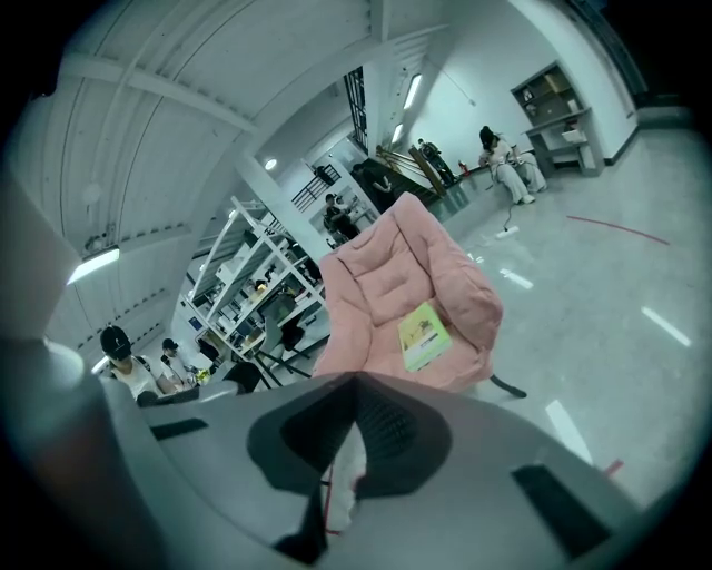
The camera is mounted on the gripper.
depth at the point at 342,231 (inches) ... 138.5
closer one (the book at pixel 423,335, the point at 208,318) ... book at pixel 423,335
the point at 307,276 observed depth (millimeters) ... 2079
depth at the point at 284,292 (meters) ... 2.047
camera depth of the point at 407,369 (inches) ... 18.6
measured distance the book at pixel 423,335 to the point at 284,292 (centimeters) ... 191.4
